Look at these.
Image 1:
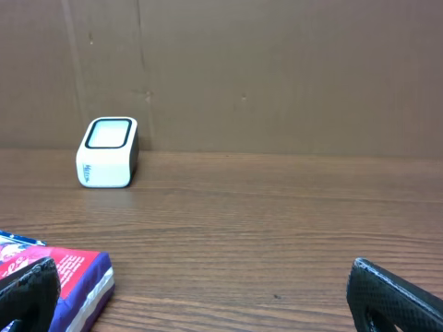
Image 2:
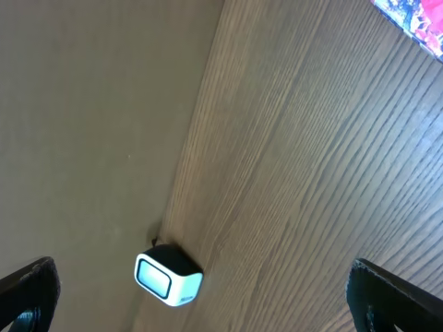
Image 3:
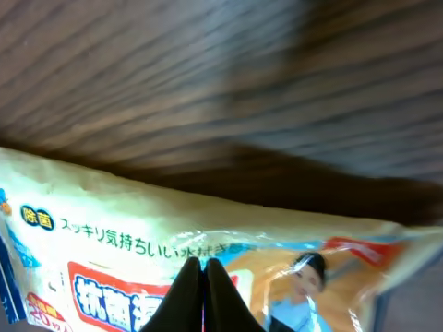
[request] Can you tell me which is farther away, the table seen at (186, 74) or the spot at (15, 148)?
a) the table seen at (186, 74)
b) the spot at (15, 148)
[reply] b) the spot at (15, 148)
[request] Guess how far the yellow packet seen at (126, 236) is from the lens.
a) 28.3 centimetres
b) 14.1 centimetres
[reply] b) 14.1 centimetres
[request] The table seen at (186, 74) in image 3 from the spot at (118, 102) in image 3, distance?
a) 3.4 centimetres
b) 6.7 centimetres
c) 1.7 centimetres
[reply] a) 3.4 centimetres
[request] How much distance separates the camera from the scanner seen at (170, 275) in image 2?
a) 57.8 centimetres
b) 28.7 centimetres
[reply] a) 57.8 centimetres
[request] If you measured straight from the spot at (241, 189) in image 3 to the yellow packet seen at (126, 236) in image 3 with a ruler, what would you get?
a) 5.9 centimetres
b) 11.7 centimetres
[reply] a) 5.9 centimetres
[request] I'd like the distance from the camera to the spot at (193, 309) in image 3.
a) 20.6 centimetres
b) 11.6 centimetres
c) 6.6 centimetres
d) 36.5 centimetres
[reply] c) 6.6 centimetres
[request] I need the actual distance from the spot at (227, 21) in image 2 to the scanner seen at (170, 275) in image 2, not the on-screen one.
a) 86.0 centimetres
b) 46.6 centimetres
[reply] b) 46.6 centimetres
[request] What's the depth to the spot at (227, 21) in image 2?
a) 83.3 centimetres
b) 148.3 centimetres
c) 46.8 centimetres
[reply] c) 46.8 centimetres
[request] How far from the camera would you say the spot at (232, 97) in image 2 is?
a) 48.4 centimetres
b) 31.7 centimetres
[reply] a) 48.4 centimetres
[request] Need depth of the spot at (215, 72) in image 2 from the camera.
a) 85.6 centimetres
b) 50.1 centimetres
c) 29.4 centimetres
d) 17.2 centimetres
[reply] b) 50.1 centimetres
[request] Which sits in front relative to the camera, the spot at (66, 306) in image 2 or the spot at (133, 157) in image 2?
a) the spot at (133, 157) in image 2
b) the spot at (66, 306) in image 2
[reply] a) the spot at (133, 157) in image 2
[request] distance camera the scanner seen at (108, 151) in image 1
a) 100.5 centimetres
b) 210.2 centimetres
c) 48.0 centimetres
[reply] c) 48.0 centimetres
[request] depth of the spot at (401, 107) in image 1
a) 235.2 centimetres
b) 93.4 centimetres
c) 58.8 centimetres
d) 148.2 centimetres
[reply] c) 58.8 centimetres
